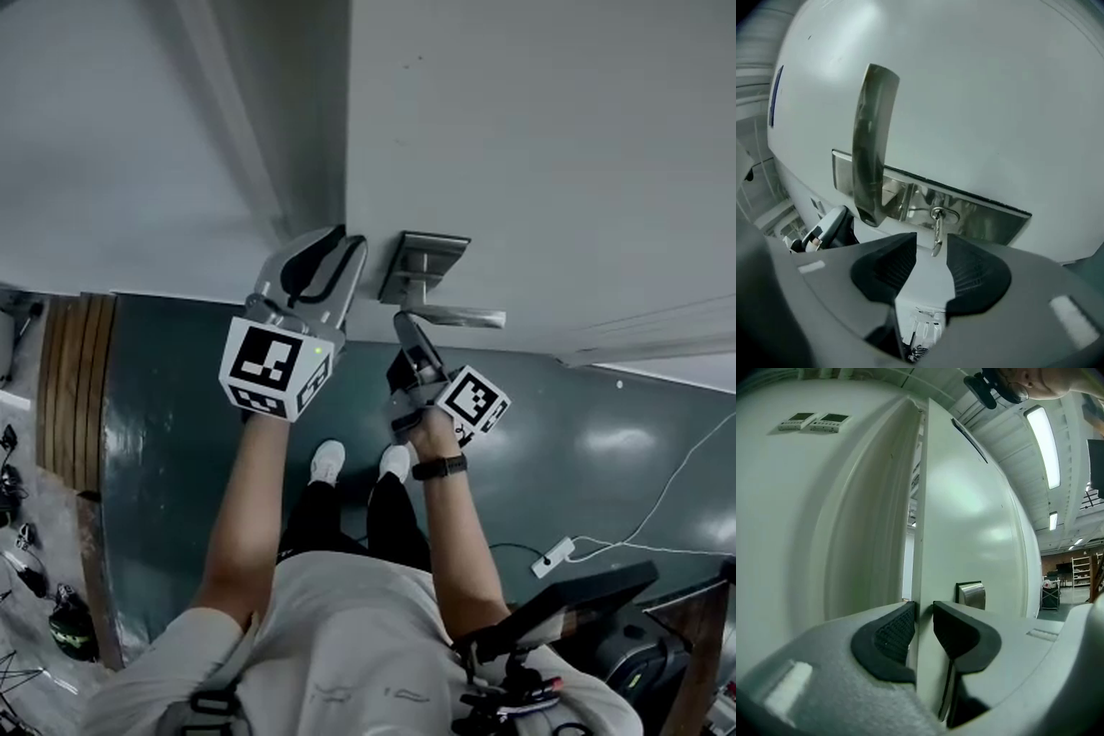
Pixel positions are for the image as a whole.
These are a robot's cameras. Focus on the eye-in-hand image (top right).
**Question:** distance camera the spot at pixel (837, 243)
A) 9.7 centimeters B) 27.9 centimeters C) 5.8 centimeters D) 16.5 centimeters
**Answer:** D) 16.5 centimeters

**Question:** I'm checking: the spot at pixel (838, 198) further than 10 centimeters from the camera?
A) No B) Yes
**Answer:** B) Yes

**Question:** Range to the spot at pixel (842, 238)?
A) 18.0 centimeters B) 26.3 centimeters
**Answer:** A) 18.0 centimeters

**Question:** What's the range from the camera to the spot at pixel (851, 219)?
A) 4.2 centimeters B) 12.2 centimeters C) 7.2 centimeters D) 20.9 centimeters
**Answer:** D) 20.9 centimeters

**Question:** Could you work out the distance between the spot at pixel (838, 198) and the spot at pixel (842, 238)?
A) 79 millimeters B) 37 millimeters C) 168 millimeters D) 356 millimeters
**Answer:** A) 79 millimeters

